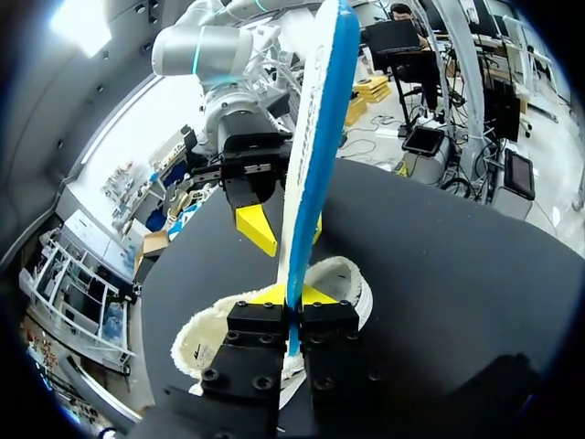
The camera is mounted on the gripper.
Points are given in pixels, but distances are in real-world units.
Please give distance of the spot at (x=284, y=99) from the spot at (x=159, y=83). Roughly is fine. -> 397 cm
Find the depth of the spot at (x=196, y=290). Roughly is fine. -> 34 cm
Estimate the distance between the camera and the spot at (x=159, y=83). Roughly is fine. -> 278 cm
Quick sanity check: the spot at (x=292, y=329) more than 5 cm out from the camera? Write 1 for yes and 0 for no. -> 1
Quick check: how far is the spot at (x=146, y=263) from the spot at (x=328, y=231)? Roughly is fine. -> 130 cm
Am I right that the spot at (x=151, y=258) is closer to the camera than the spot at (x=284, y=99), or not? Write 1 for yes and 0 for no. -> 1
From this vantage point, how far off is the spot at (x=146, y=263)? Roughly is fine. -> 99 cm
